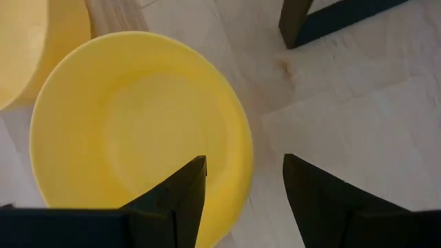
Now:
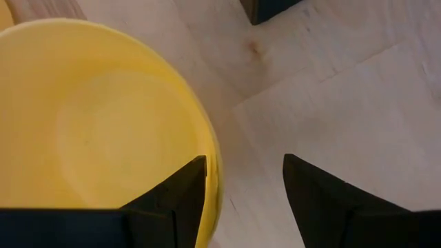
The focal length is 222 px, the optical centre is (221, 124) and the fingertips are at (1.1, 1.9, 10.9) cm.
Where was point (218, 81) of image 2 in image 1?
[251, 92]
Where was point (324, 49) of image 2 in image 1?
[346, 75]
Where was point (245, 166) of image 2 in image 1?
[266, 170]
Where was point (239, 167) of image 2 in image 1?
[261, 170]
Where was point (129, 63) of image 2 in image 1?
[180, 68]
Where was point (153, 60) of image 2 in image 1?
[200, 68]
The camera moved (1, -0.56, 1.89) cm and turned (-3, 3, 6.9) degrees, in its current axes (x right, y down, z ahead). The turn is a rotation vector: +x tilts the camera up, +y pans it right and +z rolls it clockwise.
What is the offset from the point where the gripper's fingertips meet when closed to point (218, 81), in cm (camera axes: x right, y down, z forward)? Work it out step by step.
Same point in image 1: (251, 92)
Lens distortion: small
Corrected for the turn = (251, 92) rotated by (3, -3, -6.9) degrees = (235, 78)
Disparity in x = 235 - 218 = 17 px
Pixels from centre = 235 - 221 = 14 px
Depth = (focal length * move right - pixels from centre * move ahead) / disparity = (222 * 1 - 14 * 1.89) / 17 = (222 - 26.46) / 17 = 195.54 / 17 = 11.5 cm
Right of the camera = (x - centre x) * depth / focal length = (218 - 221) * 11.5 / 222 = -0.2 cm
Down from the camera = (y - centre y) * depth / focal length = (81 - 124) * 11.5 / 222 = -2.2 cm
From the fingertips = (right, down, depth) - fingertips = (-0.2, -2.2, 11.5) - (1.1, 1.9, 10.9) = (-1.3, -4.1, 0.6) cm
Is that point where the fingertips would close? no
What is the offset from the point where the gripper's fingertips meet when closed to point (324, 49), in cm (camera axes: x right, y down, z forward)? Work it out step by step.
Same point in image 1: (346, 75)
Lens distortion: small
Corrected for the turn = (346, 75) rotated by (3, -3, -6.9) degrees = (326, 50)
Disparity in x = 326 - 324 = 2 px, too small to triangulate
Depth by eye: about 11.0 cm
Right of the camera = (x - centre x) * depth / focal length = (324 - 221) * 11.0 / 222 = 5.1 cm
Down from the camera = (y - centre y) * depth / focal length = (49 - 124) * 11.0 / 222 = -3.7 cm
From the fingertips = (right, down, depth) - fingertips = (5.1, -3.7, 11.0) - (1.1, 1.9, 10.9) = (4.0, -5.6, 0.1) cm
Is that point where the fingertips would close? no
